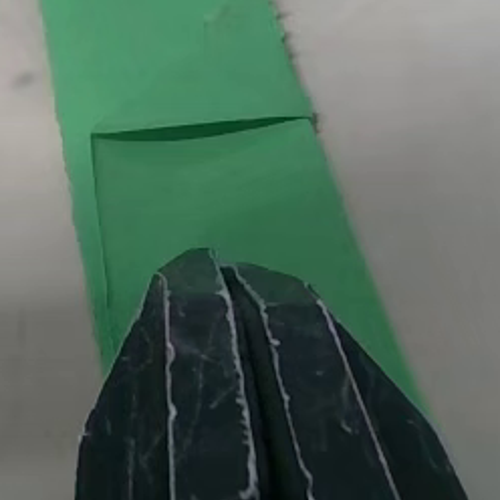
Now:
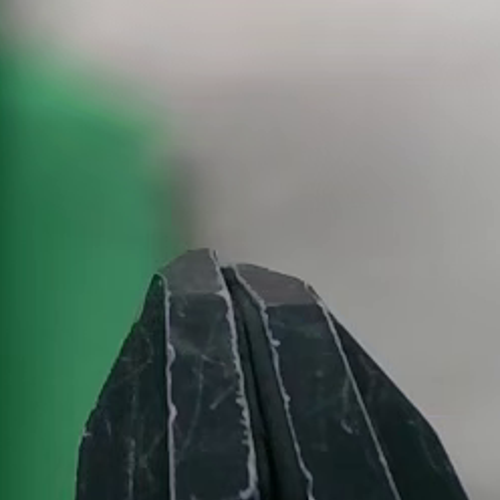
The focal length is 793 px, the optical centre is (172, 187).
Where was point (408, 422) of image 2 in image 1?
on the gripper
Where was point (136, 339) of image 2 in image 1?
on the gripper
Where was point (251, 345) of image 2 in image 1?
on the gripper
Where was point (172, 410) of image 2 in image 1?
on the gripper
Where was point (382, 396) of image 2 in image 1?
on the gripper
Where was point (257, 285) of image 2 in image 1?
on the gripper
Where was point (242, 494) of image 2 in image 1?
on the gripper
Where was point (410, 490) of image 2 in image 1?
on the gripper
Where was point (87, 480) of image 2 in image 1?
on the gripper
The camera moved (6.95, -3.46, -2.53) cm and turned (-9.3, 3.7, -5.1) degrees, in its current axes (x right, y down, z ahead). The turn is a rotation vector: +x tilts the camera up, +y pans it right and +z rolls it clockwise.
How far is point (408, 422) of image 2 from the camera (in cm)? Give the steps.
Same point in image 1: it moves with the camera, so can't triangulate
Depth ≈ 6.7 cm
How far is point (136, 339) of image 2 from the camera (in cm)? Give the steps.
Same point in image 1: it moves with the camera, so can't triangulate
Depth ≈ 7.6 cm
